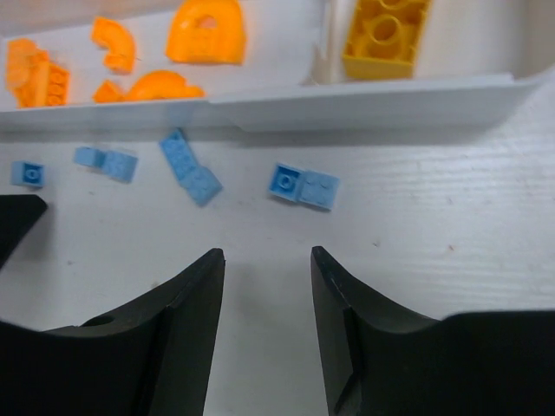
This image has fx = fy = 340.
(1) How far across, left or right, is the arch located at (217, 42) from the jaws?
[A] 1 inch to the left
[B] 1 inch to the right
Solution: A
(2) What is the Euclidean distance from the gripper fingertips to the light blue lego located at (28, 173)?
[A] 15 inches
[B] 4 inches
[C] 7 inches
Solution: C
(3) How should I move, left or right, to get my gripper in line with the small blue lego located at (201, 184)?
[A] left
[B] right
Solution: A
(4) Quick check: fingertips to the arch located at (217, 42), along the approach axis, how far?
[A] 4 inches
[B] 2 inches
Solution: A
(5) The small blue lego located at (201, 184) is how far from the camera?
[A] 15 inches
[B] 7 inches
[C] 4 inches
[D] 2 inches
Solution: B
